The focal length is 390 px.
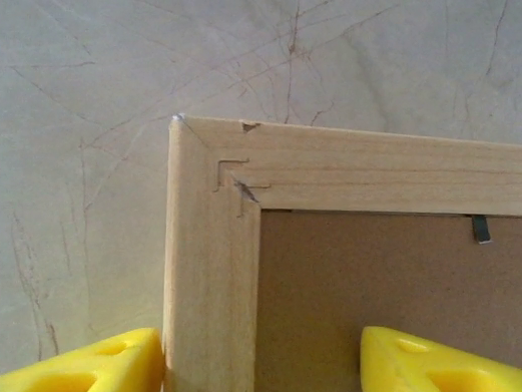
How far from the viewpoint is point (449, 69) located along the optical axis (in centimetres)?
12.4

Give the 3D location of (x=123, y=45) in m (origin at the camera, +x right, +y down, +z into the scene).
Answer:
(-0.034, -0.037, 0.097)

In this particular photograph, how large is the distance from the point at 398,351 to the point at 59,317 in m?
0.077

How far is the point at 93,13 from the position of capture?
95 millimetres

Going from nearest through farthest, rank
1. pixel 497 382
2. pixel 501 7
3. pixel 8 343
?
pixel 497 382 → pixel 8 343 → pixel 501 7

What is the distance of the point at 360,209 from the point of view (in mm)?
91

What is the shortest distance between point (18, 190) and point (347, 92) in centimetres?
8.9

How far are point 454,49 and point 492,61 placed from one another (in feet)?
0.049

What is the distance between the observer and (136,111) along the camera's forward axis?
0.098 metres

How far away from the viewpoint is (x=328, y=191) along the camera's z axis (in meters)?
0.089

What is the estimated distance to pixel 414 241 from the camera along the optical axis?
103 mm

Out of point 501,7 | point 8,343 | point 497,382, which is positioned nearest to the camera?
point 497,382

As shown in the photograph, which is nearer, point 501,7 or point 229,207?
point 229,207

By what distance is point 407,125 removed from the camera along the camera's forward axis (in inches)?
4.70

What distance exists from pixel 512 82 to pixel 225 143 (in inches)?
4.20

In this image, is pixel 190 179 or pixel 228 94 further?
pixel 228 94

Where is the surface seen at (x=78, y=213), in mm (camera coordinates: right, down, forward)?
(-44, 4, 94)

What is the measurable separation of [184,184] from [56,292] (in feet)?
0.148

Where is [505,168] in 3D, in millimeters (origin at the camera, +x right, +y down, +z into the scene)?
(62, -7, 101)

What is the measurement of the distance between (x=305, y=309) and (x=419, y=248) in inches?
1.36

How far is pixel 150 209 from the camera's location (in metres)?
0.099

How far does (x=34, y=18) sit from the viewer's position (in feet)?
0.299

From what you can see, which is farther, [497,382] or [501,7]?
[501,7]
